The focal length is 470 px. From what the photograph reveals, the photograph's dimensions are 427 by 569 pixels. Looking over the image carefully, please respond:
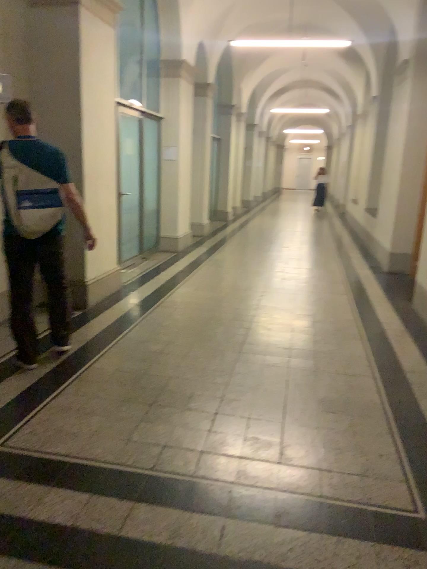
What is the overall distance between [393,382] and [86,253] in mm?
3082

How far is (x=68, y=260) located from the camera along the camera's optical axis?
4438 mm

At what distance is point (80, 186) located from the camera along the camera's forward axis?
4.55m

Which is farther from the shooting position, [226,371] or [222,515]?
[226,371]

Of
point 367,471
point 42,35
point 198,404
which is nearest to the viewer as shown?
point 367,471

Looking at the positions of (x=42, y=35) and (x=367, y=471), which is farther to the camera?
(x=42, y=35)

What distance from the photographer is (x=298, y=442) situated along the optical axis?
2561 mm

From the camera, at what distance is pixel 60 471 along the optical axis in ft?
7.37

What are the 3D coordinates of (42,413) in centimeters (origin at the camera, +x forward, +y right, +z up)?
(275, -99, -79)

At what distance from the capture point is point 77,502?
2.04 metres

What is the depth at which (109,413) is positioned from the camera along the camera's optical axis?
9.10ft

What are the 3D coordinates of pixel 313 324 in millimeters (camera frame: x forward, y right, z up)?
(4480, 958, -439)

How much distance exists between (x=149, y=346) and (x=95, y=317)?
0.81 m

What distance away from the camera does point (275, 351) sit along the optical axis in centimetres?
382

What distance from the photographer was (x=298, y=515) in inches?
79.2

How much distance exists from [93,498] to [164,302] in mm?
2963

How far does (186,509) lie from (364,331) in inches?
112

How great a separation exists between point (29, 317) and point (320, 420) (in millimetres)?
2163

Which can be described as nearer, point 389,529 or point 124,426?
point 389,529

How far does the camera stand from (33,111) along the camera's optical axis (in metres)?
4.41

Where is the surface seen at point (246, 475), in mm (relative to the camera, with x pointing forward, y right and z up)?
(2264, 164, -947)

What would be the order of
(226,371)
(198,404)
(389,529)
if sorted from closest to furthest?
1. (389,529)
2. (198,404)
3. (226,371)

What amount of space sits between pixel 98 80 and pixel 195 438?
140 inches
